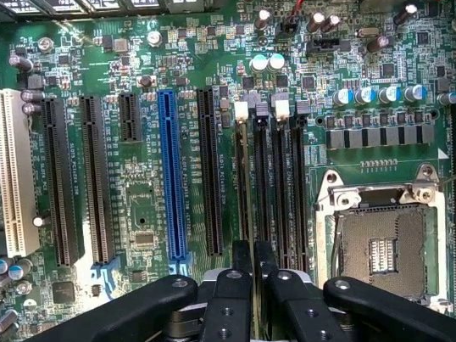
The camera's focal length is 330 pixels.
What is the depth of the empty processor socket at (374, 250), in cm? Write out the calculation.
Physical span: about 5.0 cm
Edge pixels: (340, 250), (424, 252)
Span in pixels = sqrt((424 - 340)^2 + (252 - 250)^2) = 84 px
Distance from the camera = focal length * physical span / span in pixels = 330 * 5.0 / 84 = 19.6 cm
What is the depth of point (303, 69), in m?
0.19
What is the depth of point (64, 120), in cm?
18.2
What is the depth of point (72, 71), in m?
0.18
